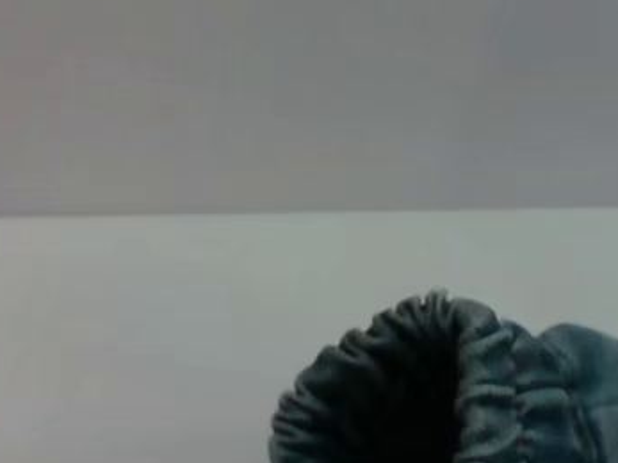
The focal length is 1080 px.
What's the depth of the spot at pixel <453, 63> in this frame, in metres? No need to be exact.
0.47m.
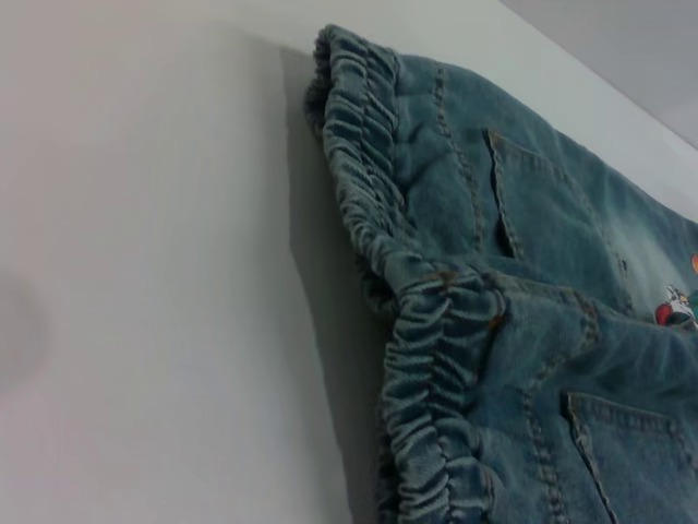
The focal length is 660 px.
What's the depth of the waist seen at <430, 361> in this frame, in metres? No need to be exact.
0.22m.
